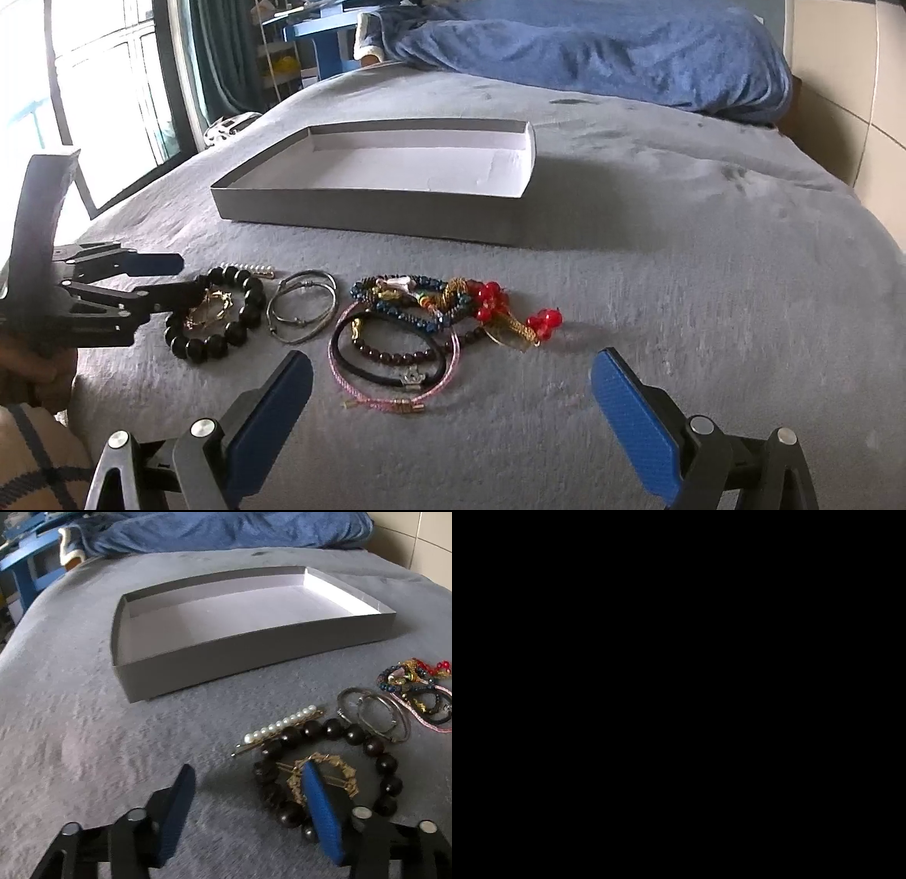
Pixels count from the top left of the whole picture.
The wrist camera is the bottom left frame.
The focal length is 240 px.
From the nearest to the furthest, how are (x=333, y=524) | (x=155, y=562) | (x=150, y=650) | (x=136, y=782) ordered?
(x=136, y=782)
(x=150, y=650)
(x=155, y=562)
(x=333, y=524)

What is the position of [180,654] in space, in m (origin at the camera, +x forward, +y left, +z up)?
(0.159, 0.031, 0.028)

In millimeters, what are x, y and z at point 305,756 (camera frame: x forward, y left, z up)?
(132, -47, -36)

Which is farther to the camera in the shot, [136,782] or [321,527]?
[321,527]

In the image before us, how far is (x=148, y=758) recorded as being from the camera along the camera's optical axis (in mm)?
140

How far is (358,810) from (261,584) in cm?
34.0

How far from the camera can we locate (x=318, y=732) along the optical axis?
0.136 metres

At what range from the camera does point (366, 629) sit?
206 millimetres

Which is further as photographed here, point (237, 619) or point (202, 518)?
point (202, 518)

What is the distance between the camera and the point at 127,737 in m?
0.153

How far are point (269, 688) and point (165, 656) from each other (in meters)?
0.079

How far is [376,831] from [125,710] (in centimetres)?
17.4

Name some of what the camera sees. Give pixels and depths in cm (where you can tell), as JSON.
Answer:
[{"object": "empty gray box", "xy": [250, 654], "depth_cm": 18.1}, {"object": "dark bead bracelet", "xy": [327, 774]}]

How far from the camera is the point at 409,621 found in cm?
27.8

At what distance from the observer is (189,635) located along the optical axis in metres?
0.247

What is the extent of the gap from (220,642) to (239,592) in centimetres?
20.5

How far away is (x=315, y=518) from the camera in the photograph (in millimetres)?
757

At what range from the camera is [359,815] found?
0.214ft
